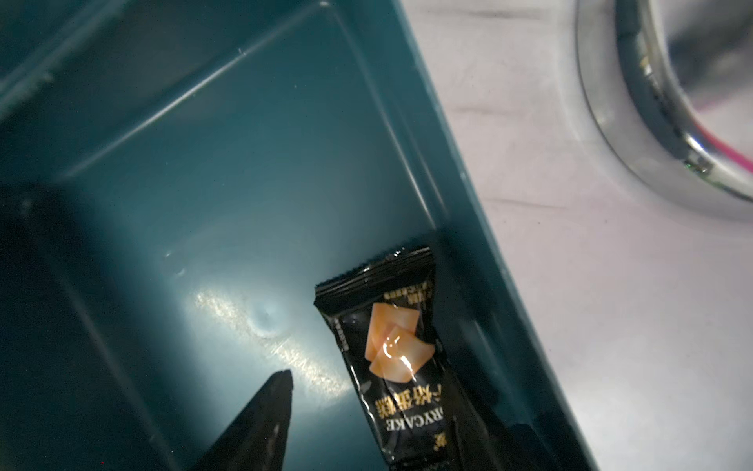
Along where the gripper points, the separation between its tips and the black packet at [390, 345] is 1.3 cm.
